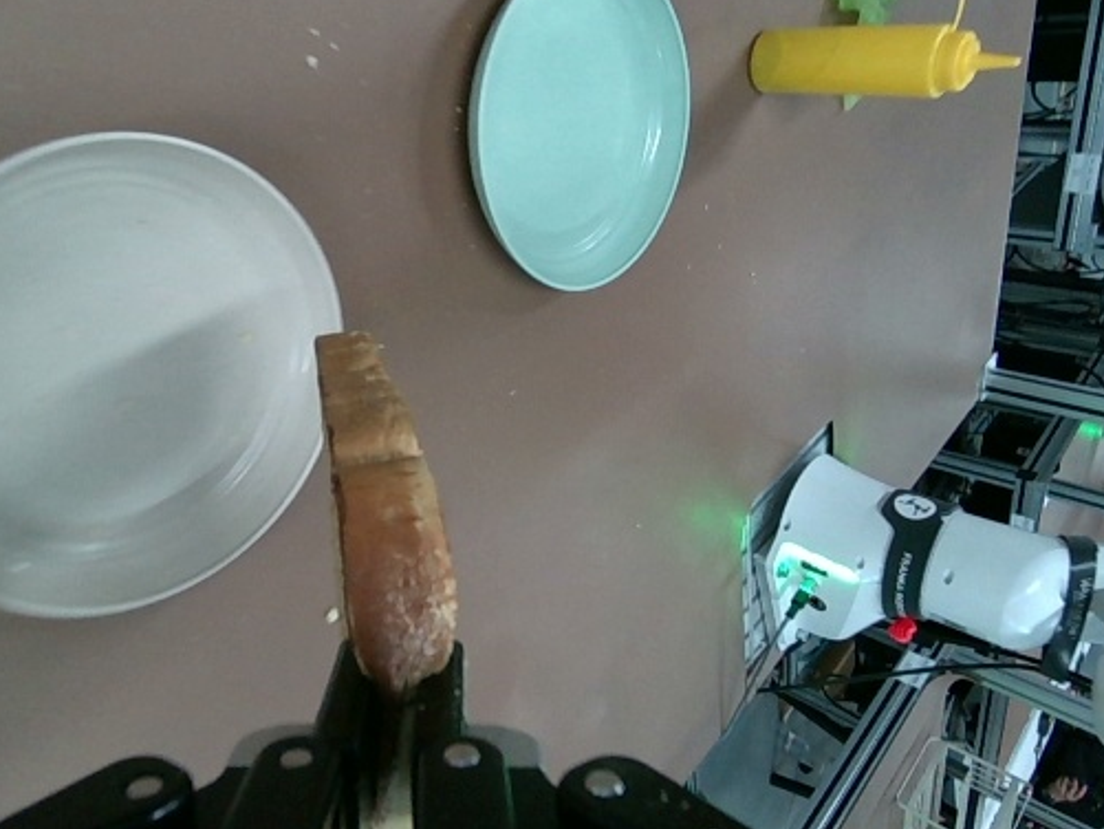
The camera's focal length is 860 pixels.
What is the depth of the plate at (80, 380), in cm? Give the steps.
Physical span ≈ 19.8 cm
Edges: (49, 614), (127, 134)
Span in the image = √((127 - 49)² + (614 - 134)²) = 486 px
Distance = focal length · physical span / span in the image = 860 · 19.8 / 486 = 35.0 cm
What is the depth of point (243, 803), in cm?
10.6
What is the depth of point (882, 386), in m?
1.082
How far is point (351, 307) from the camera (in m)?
0.451
